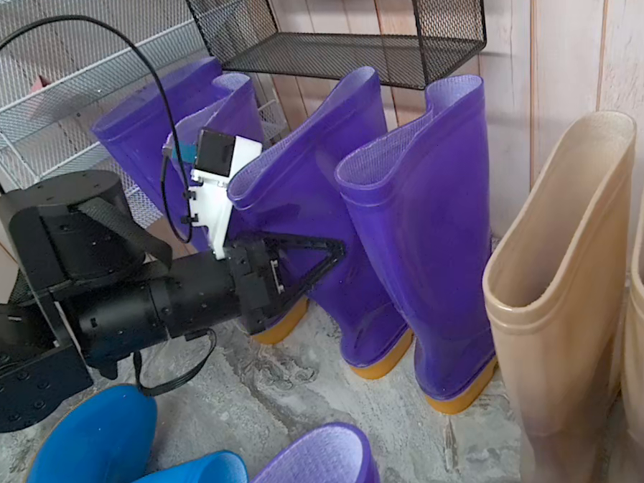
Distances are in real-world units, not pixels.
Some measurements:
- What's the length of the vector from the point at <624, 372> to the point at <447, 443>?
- About 9.9 inches
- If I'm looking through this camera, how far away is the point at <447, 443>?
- About 17.7 inches
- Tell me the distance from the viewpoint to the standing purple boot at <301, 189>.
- About 15.5 inches
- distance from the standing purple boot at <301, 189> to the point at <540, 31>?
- About 12.9 inches
